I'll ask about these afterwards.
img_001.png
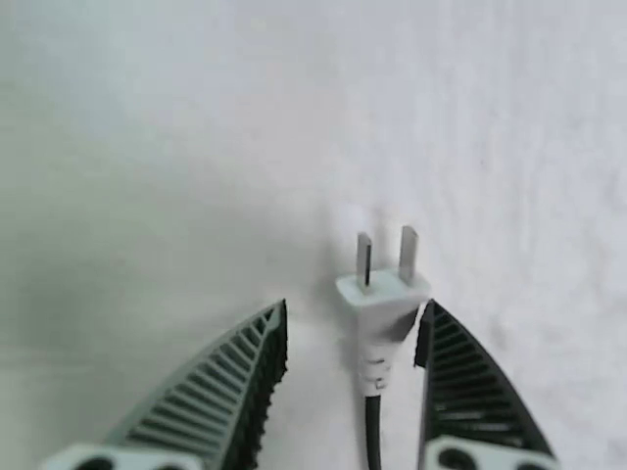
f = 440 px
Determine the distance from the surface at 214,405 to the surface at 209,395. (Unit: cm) About 0.3 cm
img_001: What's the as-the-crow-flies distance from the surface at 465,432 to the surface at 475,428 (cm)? About 0.2 cm
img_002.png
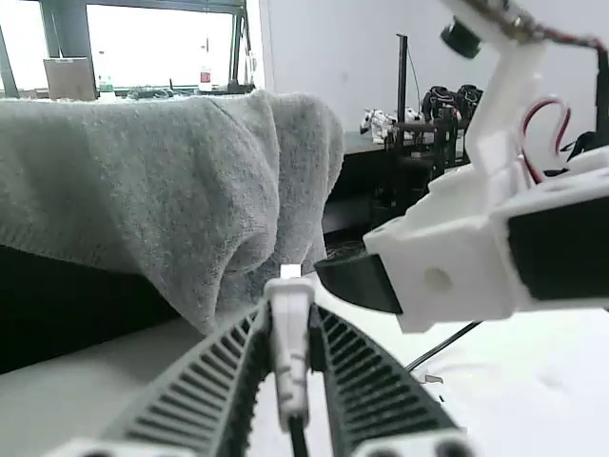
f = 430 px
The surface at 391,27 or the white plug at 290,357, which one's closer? The white plug at 290,357
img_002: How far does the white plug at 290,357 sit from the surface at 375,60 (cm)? About 312.5 cm
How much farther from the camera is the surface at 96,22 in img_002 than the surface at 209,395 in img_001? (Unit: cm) 232.7 cm
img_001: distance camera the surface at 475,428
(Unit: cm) About 8.4 cm
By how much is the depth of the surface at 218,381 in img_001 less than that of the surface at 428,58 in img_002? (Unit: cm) 285.1 cm
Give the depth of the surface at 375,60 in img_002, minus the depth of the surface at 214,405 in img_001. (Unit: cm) 287.5 cm
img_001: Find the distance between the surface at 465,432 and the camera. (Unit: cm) About 8.3 cm
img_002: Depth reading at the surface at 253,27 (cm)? About 272.7 cm
